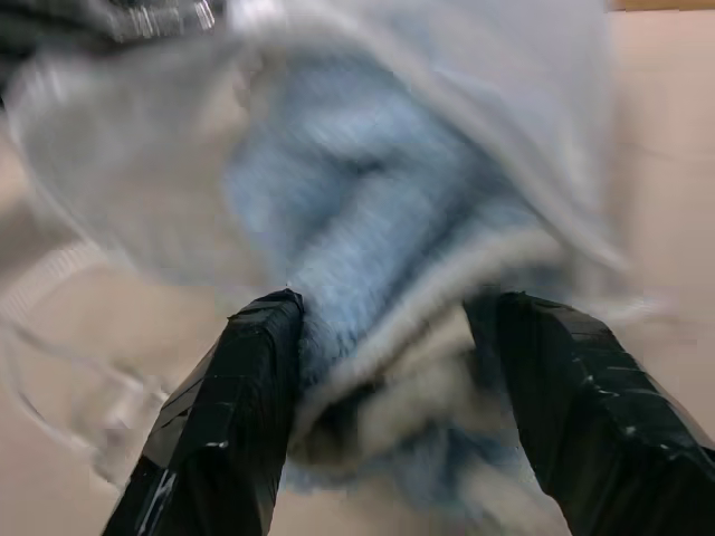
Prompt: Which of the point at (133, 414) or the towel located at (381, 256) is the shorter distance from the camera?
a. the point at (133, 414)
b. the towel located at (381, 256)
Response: b

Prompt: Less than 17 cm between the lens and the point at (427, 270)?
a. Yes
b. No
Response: a

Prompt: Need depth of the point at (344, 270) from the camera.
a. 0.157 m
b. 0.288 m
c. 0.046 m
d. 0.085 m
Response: d

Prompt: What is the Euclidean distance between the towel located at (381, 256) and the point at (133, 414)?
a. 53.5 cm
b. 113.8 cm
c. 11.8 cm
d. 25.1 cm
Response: c

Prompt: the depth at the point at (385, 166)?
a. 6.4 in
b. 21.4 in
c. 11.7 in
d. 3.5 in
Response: d

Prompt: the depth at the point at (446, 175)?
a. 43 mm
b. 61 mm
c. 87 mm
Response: c

